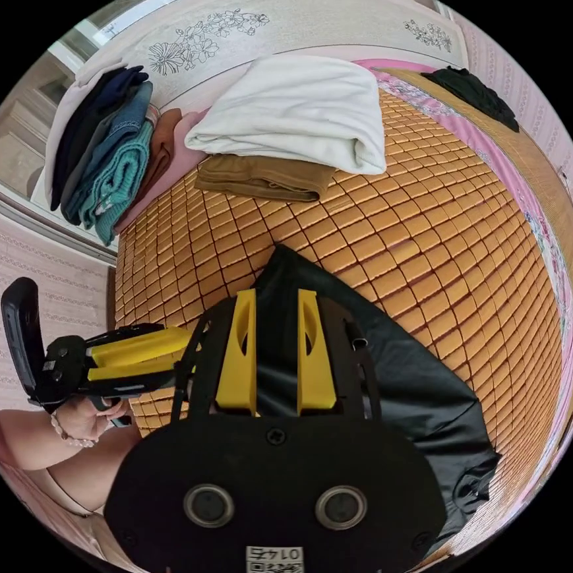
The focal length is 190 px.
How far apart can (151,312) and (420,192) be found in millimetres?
496

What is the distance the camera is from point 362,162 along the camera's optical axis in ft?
0.659

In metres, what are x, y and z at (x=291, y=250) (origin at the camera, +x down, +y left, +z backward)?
(-0.048, -0.006, -0.243)

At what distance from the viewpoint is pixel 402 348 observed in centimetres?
18.7

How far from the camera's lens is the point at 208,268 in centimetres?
27.2

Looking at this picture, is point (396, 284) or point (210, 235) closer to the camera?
point (396, 284)

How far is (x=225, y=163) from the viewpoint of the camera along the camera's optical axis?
29.3 cm

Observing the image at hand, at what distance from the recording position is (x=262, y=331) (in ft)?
0.748

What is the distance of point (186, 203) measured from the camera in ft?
1.085

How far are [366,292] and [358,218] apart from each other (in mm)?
103

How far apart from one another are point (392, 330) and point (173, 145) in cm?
49.5

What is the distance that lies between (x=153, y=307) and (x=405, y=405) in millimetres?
413

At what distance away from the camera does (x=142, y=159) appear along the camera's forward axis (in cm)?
22.4

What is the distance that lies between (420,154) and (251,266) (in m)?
0.372

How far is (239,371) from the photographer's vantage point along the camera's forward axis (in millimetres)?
68

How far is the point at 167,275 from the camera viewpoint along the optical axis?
0.292 m

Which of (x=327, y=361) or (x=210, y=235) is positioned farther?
(x=210, y=235)

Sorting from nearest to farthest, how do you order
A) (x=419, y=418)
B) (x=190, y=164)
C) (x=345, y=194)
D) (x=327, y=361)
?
(x=327, y=361) < (x=419, y=418) < (x=345, y=194) < (x=190, y=164)

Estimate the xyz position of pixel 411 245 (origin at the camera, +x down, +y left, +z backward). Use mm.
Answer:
(-55, -165, -213)

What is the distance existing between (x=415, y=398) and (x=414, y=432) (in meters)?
0.051

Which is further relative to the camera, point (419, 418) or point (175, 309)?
point (175, 309)

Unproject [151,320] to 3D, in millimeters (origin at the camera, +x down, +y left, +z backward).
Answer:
(59, 244, -280)

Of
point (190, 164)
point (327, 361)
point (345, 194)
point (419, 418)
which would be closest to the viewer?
point (327, 361)
